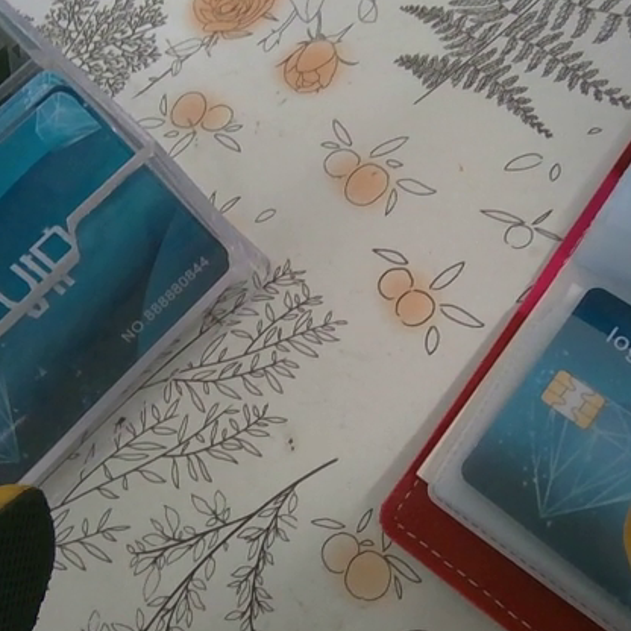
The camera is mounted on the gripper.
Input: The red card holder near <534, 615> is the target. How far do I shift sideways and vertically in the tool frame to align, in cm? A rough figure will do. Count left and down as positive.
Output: [-4, 4]
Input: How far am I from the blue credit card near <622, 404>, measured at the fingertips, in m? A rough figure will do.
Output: 0.07
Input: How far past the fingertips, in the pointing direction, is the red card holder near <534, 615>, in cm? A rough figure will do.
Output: 1
